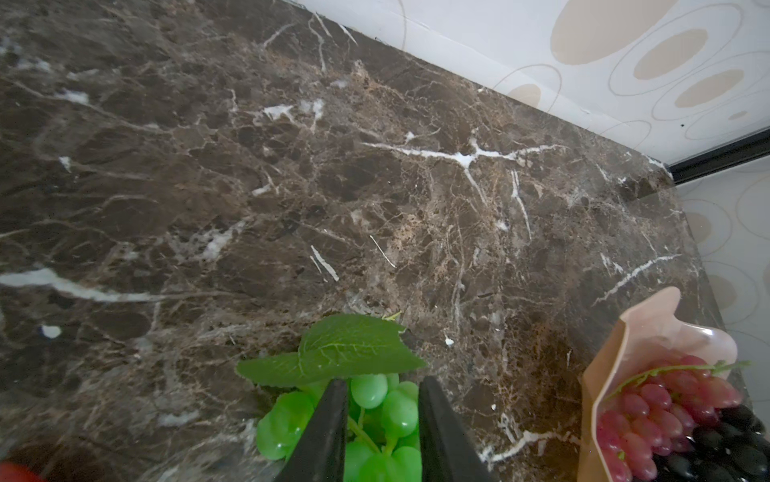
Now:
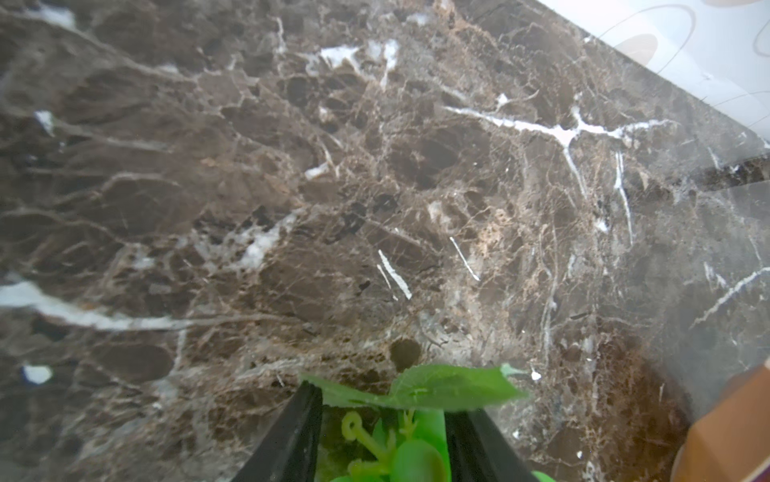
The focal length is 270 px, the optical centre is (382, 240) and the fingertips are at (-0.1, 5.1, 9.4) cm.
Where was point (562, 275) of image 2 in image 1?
[468, 263]
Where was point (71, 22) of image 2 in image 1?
[86, 100]
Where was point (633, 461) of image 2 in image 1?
[546, 415]
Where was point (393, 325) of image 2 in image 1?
[323, 300]
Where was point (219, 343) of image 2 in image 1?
[185, 312]
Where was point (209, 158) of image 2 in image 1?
[180, 183]
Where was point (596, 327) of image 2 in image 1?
[503, 304]
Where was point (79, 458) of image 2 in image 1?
[78, 392]
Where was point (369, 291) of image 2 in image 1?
[304, 275]
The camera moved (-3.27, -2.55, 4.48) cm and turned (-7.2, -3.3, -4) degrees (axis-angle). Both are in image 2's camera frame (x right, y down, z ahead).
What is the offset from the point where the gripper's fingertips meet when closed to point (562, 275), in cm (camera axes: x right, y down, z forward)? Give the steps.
Match in image 1: (468, 263)
Lens distortion: small
Without the rotation = (468, 263) rotated by (7.2, 3.3, 4) degrees = (484, 236)
Disparity in x = 484 - 562 = -78 px
Pixels from centre = 484 - 382 = 102 px
Depth = (focal length * move right - pixels from centre * move ahead) / disparity = (270 * (-3.27) - 102 * 4.48) / (-78) = (-882.9 - 456.96) / (-78) = -1339.86 / (-78) = 17.2 cm
Right of the camera = (x - centre x) * depth / focal length = (562 - 382) * 17.2 / 270 = 11.5 cm
Down from the camera = (y - centre y) * depth / focal length = (275 - 240) * 17.2 / 270 = 2.2 cm
Offset = (right, down, depth) - fingertips = (11.5, 2.2, 17.2) - (-0.1, 5.1, 9.4) = (11.6, -2.9, 7.8) cm
Would closing now pinch that exact spot? no
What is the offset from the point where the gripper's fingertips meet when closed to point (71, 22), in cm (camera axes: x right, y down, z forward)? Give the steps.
Match in image 1: (86, 100)
Lens distortion: small
Without the rotation = (86, 100) rotated by (7.2, 3.3, 4) degrees = (108, 43)
Disparity in x = 108 - 71 = 37 px
Pixels from centre = 108 - 382 = -274 px
Depth = (focal length * move right - pixels from centre * move ahead) / disparity = (270 * (-3.27) - (-274) * 4.48) / 37 = (-882.9 - (-1227.52)) / 37 = 344.62 / 37 = 9.3 cm
Right of the camera ~ -10.7 cm
Down from the camera ~ -7.0 cm
Offset = (right, down, depth) - fingertips = (-10.7, -7.0, 9.3) - (-0.1, 5.1, 9.4) = (-10.6, -12.1, -0.1) cm
Would closing now pinch that exact spot? no
